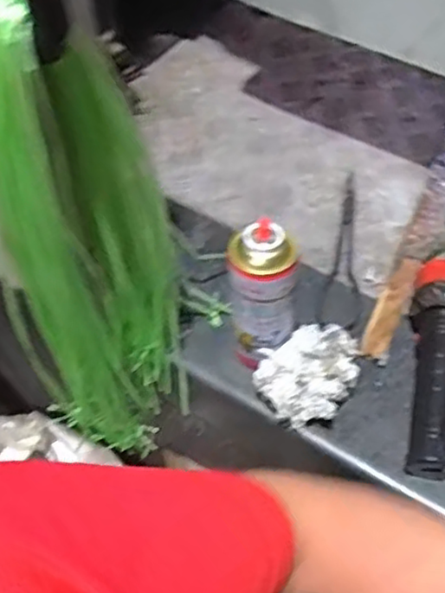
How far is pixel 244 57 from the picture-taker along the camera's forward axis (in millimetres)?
1129

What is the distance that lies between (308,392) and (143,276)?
19.5 centimetres

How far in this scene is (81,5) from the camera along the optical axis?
1.528 feet

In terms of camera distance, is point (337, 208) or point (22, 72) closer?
point (22, 72)

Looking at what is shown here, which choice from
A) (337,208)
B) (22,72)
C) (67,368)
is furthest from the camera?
(337,208)

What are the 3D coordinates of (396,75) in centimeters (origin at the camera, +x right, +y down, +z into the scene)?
(27.5, -33.6, 108.7)

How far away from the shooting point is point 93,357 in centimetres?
68.0

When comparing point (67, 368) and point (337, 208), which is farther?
point (337, 208)

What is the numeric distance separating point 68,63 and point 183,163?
0.481 metres

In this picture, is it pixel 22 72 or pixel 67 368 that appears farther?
pixel 67 368

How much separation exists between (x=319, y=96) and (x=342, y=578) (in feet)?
2.812

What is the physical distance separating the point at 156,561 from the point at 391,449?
462 millimetres

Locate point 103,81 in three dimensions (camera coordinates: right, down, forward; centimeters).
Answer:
(-8.0, -14.5, 50.4)

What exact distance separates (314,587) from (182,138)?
0.750 m

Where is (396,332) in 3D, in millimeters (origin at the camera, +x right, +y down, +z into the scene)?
(195, 42, 739)

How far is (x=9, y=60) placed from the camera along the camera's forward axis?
0.460 metres

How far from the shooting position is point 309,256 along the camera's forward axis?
83.0cm

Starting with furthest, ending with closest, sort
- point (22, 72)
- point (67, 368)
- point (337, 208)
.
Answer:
point (337, 208)
point (67, 368)
point (22, 72)

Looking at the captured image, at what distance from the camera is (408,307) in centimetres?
76.9

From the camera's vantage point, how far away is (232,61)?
1.117 meters

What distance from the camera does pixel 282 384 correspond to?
26.16 inches

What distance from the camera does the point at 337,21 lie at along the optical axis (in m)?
0.841

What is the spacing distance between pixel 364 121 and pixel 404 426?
0.508 metres
